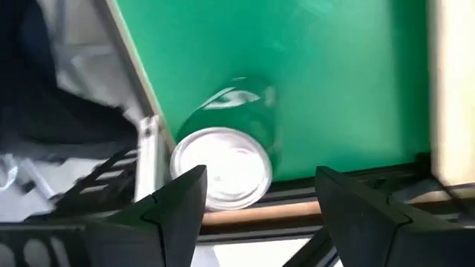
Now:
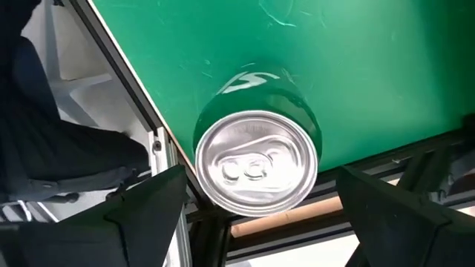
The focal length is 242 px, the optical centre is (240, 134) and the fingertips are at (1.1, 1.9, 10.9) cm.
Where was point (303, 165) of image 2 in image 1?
[259, 175]
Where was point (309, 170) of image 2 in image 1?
[264, 179]
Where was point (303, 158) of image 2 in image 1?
[262, 169]
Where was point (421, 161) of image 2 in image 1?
[373, 185]
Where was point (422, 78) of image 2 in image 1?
[387, 114]
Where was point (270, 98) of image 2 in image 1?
[243, 119]
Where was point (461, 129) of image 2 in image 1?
[413, 163]
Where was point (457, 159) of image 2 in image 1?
[401, 189]
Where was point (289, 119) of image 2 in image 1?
[255, 139]
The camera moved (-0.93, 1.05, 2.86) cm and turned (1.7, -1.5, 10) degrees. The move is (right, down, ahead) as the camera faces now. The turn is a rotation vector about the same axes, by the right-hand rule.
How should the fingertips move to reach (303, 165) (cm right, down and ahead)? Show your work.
In image 1: (259, 175)
Lens distortion: small
With the camera's turn undone = (259, 175) rotated by (-1.7, 1.5, -10) degrees = (273, 178)
Parallax in x = 273 - 303 = -30 px
Pixels from centre = 273 - 240 = 33 px
Depth = (focal length * move right - pixels from centre * move ahead) / parallax = (242 * (-0.93) - 33 * 2.86) / (-30) = (-225.06 - 94.38) / (-30) = -319.44 / (-30) = 10.6 cm
Right of the camera = (x - centre x) * depth / focal length = (303 - 240) * 10.6 / 242 = 2.8 cm
Down from the camera = (y - centre y) * depth / focal length = (165 - 134) * 10.6 / 242 = 1.4 cm
Offset = (right, down, depth) - fingertips = (2.8, 1.4, 10.6) - (1.1, 1.9, 10.9) = (1.7, -0.5, -0.3) cm
Is that point where the fingertips would close? yes
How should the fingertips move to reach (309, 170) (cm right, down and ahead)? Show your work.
In image 1: (264, 179)
Lens distortion: small
With the camera's turn undone = (264, 179) rotated by (-1.7, 1.5, -10) degrees = (279, 181)
Parallax in x = 279 - 309 = -30 px
Pixels from centre = 279 - 240 = 39 px
Depth = (focal length * move right - pixels from centre * move ahead) / parallax = (242 * (-0.93) - 39 * 2.86) / (-30) = (-225.06 - 111.54) / (-30) = -336.6 / (-30) = 11.2 cm
Right of the camera = (x - centre x) * depth / focal length = (309 - 240) * 11.2 / 242 = 3.2 cm
Down from the camera = (y - centre y) * depth / focal length = (170 - 134) * 11.2 / 242 = 1.7 cm
Offset = (right, down, depth) - fingertips = (3.2, 1.7, 11.2) - (1.1, 1.9, 10.9) = (2.1, -0.2, 0.3) cm
Is that point where the fingertips would close? maybe
